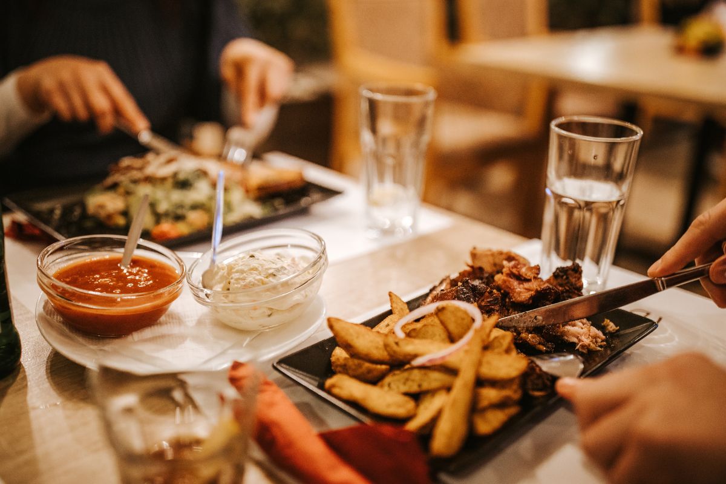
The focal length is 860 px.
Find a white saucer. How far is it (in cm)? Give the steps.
Location: (175, 340)
Edge pixels: (46, 340), (314, 331)
Apparent size = √((314 − 46)² + (340 − 331)²) = 268 px
Physical size ≈ 18.7 cm
Distance from the camera = focal length × physical size ÷ apparent size = 860 × 18.7 ÷ 268 = 60.0 cm
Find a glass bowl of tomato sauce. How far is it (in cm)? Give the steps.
Location: (109, 283)
Edge pixels: (37, 277), (182, 287)
Apparent size = √((182 − 37)² + (287 − 277)²) = 145 px
Physical size ≈ 10.6 cm
Distance from the camera = focal length × physical size ÷ apparent size = 860 × 10.6 ÷ 145 = 62.9 cm
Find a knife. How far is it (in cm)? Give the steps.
Location: (601, 300)
Edge pixels: (500, 327), (710, 267)
Apparent size = √((710 − 500)² + (327 − 267)²) = 218 px
Physical size ≈ 15.3 cm
Distance from the camera = focal length × physical size ÷ apparent size = 860 × 15.3 ÷ 218 = 60.4 cm
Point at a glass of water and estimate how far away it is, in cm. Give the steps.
Location: (587, 193)
Edge pixels: (584, 291), (596, 117)
Apparent size = √((596 − 584)² + (291 − 117)²) = 174 px
Physical size ≈ 14.4 cm
Distance from the camera = focal length × physical size ÷ apparent size = 860 × 14.4 ÷ 174 = 71.2 cm
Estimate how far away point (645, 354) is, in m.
0.62
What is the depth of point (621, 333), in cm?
61.7
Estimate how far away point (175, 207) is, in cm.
84.1
